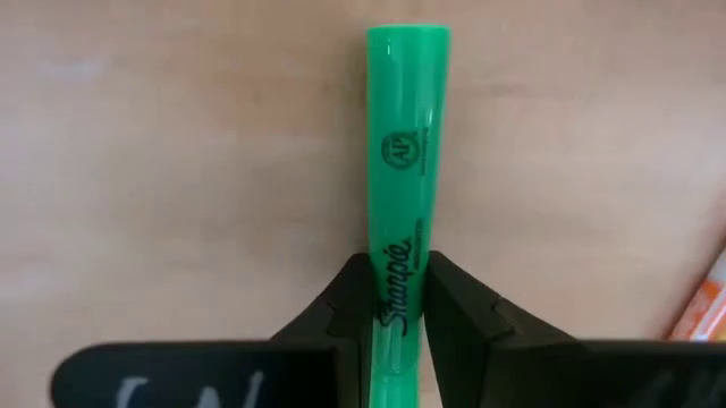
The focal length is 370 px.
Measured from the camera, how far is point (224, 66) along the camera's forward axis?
81 millimetres

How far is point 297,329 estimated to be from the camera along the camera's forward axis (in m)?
0.062

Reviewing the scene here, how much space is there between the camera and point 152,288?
0.316ft

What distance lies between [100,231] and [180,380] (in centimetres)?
7.2

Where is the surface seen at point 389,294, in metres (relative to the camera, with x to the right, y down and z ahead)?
(0.006, 0.021, 0.090)

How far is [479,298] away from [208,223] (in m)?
0.067

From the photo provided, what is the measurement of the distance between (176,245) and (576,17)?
4.57 inches

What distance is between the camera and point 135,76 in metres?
0.079

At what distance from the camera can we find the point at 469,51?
8.9 centimetres

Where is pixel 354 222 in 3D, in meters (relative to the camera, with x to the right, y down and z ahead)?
(-0.003, 0.004, 0.099)

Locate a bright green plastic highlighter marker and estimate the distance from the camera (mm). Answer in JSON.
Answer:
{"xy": [405, 147], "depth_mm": 79}

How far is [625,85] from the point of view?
9.9 centimetres

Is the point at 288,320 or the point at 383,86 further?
the point at 288,320

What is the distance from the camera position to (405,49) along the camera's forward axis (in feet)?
0.237

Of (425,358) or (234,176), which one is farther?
(425,358)

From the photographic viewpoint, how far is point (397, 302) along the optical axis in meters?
0.090

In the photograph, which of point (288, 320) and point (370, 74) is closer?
point (370, 74)

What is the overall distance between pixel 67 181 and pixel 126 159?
0.57 inches
